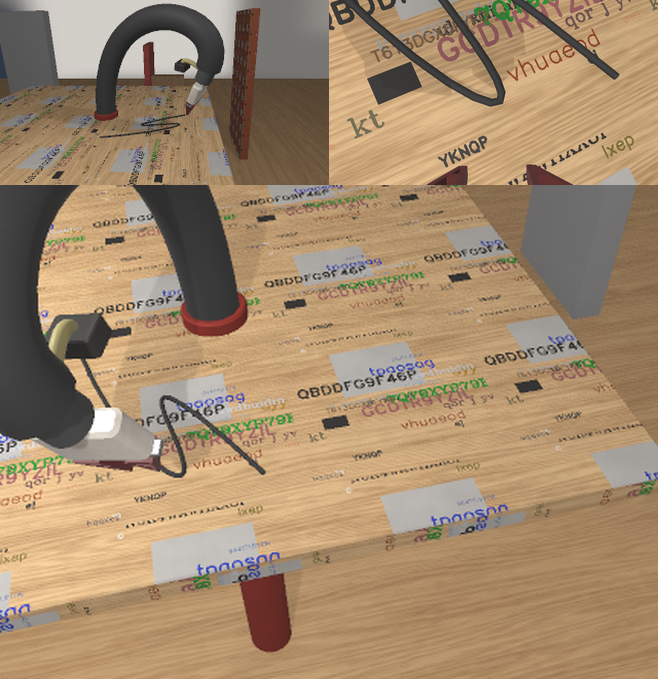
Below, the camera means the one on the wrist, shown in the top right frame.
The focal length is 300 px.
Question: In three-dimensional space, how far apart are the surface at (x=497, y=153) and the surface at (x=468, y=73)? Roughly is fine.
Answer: 2 inches

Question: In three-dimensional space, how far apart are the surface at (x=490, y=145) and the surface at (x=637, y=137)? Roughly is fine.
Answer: 4 inches

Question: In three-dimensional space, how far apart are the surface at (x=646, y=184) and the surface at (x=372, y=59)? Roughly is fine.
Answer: 8 inches

